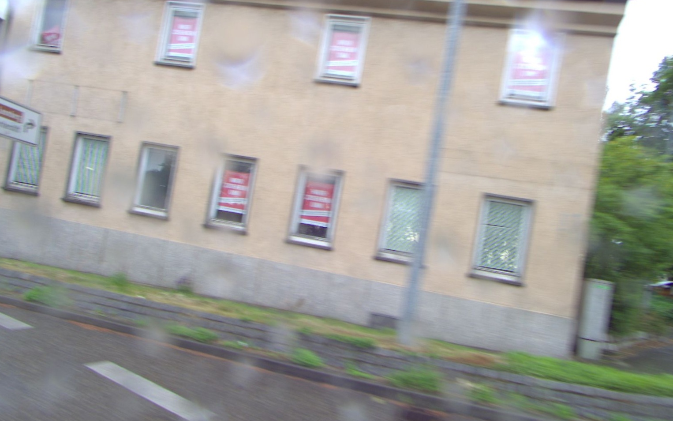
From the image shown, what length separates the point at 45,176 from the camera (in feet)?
32.5

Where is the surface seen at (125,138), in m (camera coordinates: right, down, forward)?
(-4.62, -1.50, 9.66)

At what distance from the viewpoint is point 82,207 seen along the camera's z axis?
31.9 ft

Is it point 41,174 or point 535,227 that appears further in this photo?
point 41,174

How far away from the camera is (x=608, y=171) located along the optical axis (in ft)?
31.0

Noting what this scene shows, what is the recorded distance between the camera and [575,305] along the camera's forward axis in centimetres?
764

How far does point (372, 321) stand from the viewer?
325 inches

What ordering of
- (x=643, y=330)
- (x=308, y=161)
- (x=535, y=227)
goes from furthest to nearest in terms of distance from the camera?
(x=643, y=330), (x=308, y=161), (x=535, y=227)

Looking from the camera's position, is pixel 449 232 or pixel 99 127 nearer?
pixel 449 232

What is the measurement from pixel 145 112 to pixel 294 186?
3.75m

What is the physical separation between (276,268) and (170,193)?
2832mm

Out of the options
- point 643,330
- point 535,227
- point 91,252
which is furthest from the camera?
point 643,330

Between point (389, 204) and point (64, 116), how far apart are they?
755 centimetres

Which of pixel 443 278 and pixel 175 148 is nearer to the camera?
pixel 443 278

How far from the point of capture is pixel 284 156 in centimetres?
894

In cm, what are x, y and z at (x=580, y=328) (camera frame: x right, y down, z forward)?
(482, 224, 844)

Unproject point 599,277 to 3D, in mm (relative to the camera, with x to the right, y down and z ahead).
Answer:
(5960, 1459, 9783)

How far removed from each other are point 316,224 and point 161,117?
13.5ft

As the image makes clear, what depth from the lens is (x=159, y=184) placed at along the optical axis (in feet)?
34.6

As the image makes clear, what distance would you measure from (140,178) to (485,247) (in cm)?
737

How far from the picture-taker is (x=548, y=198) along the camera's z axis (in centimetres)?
792

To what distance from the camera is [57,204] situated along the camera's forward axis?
9837mm

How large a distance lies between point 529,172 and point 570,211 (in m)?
0.98
